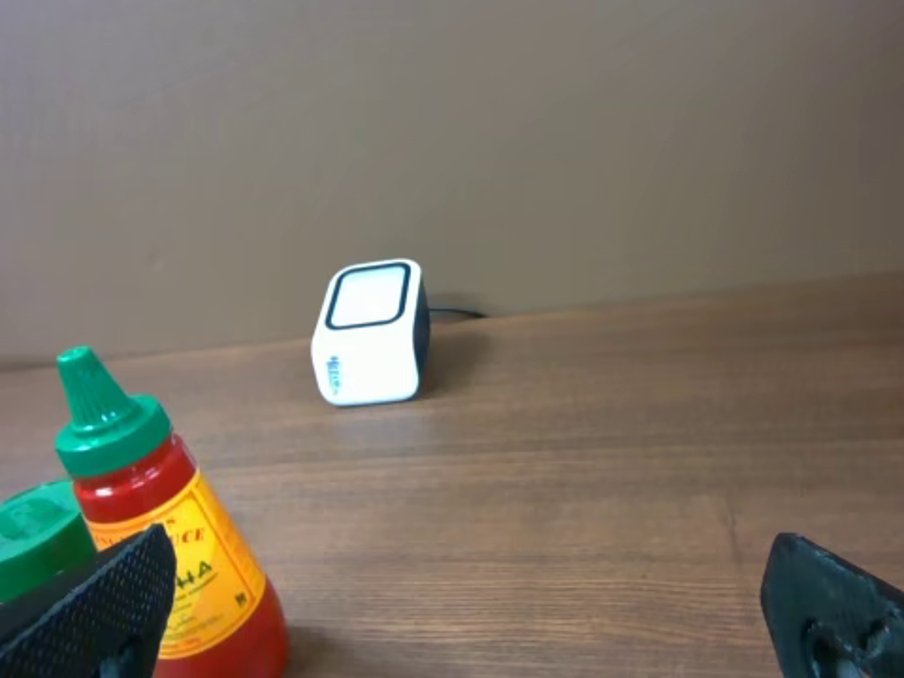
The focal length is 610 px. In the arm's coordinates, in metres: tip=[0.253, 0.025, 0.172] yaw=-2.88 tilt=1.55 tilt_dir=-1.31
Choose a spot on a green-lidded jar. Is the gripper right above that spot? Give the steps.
Green-lidded jar: pixel (25, 543)
Going straight down, the gripper lands: below the picture
Offset right in the picture ≈ -0.237 m
Offset up in the picture ≈ 0.151 m
Picture right, in the arm's axes = (cos(yaw), sin(yaw)) = (cos(-2.88), sin(-2.88)) = (-0.966, -0.259)
Picture up, in the arm's axes = (-sin(yaw), cos(yaw)) = (0.259, -0.966)
Move = offset right * picture right + offset up * picture up = -0.237 * (-0.966, -0.259) + 0.151 * (0.259, -0.966) = (0.268, -0.084) m
Target = tip + move = (0.253, 0.025) + (0.268, -0.084) = (0.521, -0.059) m
Length of the move = sqrt(0.268^2 + (-0.084)^2) = 0.281 m
Lined up (within 0.02 m)? 0.281 >= 0.02, so no
